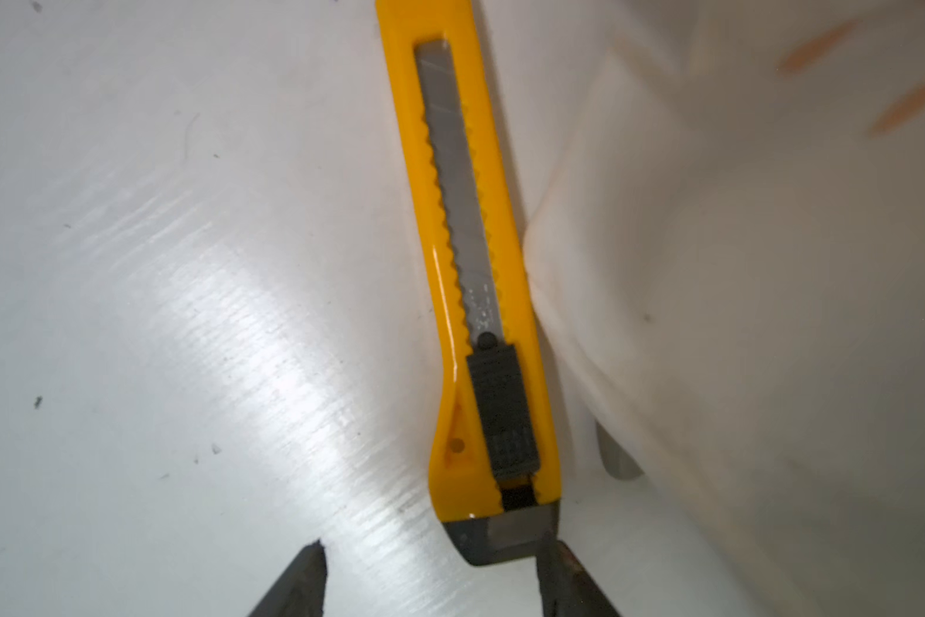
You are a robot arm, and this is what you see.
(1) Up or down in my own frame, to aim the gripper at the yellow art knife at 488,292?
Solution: You'd move up.
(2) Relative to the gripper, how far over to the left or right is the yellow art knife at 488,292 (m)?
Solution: About 0.017 m to the right, I think.
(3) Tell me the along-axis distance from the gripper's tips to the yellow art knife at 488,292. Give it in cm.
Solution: About 4.3 cm along the axis.
